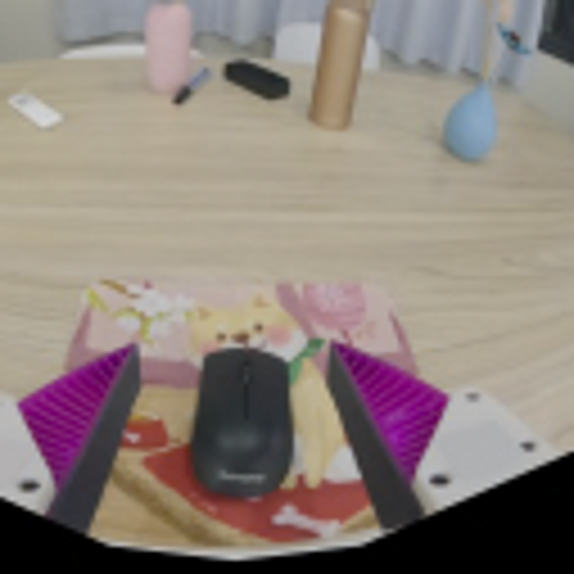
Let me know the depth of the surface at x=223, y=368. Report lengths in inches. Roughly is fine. About 10 in from the camera.
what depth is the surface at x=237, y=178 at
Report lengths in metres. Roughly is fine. Roughly 0.42 m.
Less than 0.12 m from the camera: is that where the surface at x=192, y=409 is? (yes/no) no
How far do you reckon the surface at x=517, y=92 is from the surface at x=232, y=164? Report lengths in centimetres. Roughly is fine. Best guess: 151 cm.
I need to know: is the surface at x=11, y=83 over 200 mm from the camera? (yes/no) yes
